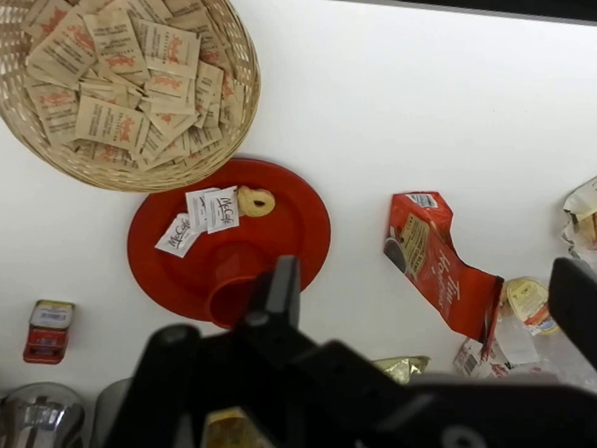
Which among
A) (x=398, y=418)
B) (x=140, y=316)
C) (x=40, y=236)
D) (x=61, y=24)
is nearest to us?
(x=398, y=418)

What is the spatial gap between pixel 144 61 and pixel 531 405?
1.506 feet

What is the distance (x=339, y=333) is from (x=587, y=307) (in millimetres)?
647

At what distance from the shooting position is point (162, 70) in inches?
18.23

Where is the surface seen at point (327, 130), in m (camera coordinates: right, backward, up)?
(0.036, -0.563, 0.115)

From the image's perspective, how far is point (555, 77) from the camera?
0.580 m

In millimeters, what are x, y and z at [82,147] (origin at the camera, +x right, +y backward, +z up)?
(-218, -483, 78)

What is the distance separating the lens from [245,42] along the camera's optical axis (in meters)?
0.447

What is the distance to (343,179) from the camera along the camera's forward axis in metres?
0.604

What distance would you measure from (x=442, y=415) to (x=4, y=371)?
74.1 centimetres

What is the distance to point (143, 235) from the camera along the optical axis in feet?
1.925

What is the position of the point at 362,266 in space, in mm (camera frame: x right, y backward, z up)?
(98, -689, -64)

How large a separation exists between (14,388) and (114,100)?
465mm

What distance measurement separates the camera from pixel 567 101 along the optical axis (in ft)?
1.977

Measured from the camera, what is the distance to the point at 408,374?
0.810 m

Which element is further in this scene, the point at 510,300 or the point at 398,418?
the point at 510,300

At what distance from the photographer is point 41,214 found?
552 mm

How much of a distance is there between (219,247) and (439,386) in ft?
1.802

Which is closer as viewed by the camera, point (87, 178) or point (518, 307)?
point (87, 178)

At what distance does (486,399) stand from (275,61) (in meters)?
0.474

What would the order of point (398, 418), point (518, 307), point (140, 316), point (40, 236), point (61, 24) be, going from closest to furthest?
point (398, 418) < point (61, 24) < point (40, 236) < point (140, 316) < point (518, 307)

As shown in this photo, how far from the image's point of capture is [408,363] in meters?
0.819

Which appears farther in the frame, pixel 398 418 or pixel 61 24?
pixel 61 24
